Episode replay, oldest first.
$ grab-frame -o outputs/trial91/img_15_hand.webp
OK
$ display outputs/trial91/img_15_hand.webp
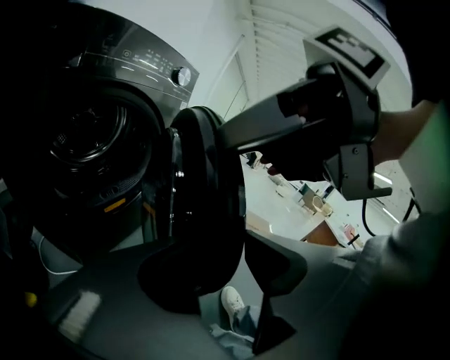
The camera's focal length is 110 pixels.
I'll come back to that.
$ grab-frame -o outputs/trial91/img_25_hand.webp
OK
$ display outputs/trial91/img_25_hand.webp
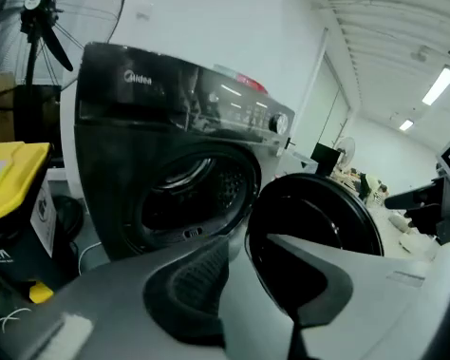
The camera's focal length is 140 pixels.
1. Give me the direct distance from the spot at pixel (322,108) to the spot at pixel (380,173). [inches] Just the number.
126.3
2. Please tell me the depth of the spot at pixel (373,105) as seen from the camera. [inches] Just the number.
97.2
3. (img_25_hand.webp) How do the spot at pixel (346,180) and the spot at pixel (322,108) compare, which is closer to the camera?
spot at pixel (322,108)
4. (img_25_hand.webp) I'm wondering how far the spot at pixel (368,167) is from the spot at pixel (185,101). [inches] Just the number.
216.2
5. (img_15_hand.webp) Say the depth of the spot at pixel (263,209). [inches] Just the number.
80.6
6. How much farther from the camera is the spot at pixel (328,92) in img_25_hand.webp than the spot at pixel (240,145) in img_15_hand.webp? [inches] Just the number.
78.2
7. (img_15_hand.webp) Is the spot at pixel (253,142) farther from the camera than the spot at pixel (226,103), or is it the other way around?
spot at pixel (226,103)
